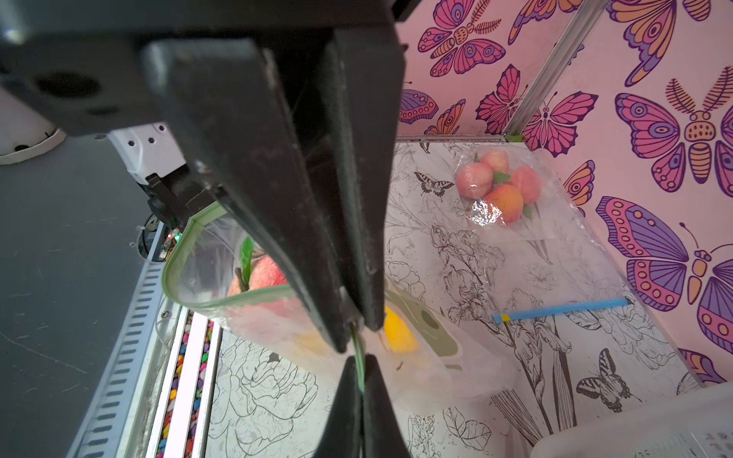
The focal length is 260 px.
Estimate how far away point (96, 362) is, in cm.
33.0
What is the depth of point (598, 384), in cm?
38.0
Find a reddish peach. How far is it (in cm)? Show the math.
Position in the image: (525, 180)
Opposite edges: (514, 170), (538, 196)
Size in pixels = √((538 - 514)² + (196 - 170)²) = 35 px
Real size ≈ 6.8 cm
Depth = focal length · real size / size in pixels = 260 · 6.8 / 35 = 50.5 cm
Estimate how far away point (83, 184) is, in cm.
47.2
